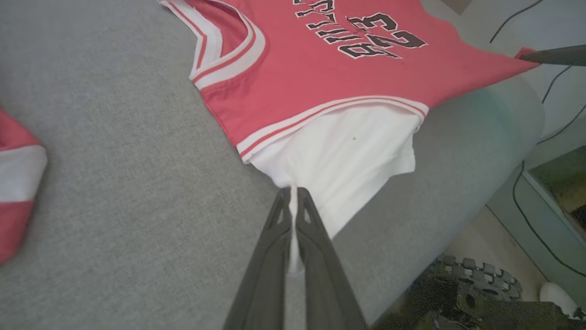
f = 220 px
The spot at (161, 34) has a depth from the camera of 21.1cm.
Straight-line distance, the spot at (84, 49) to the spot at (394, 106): 26.6cm.
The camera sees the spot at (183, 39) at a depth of 21.5cm.
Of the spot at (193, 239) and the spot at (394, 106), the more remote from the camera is the spot at (394, 106).
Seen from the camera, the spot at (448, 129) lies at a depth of 28.4cm.
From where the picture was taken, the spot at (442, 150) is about 26.7cm away.
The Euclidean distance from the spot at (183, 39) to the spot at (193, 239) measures 19.3cm.
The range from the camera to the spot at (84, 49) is 18.3cm.
